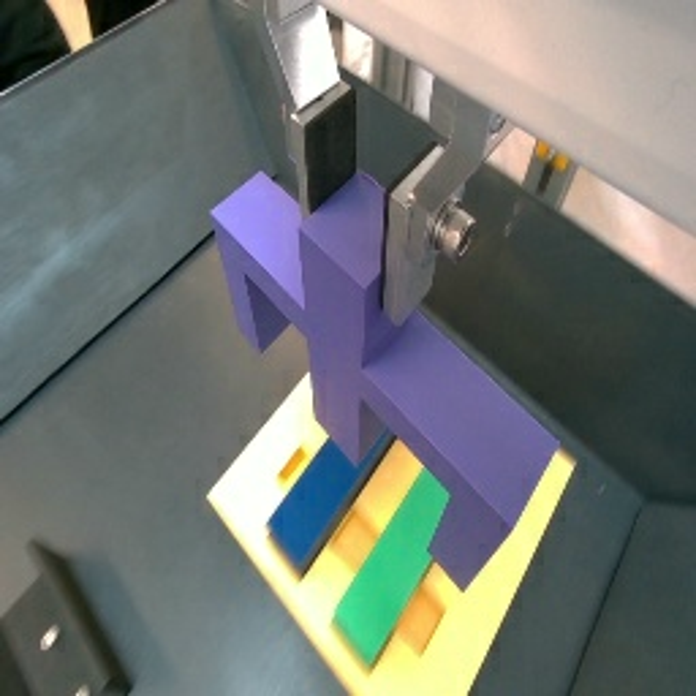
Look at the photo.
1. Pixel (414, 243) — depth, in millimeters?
About 117 mm.
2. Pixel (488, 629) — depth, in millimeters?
About 321 mm.
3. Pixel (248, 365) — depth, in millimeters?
About 484 mm.
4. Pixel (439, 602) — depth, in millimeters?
About 329 mm.
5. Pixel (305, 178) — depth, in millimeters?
About 138 mm.
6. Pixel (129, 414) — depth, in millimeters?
About 459 mm.
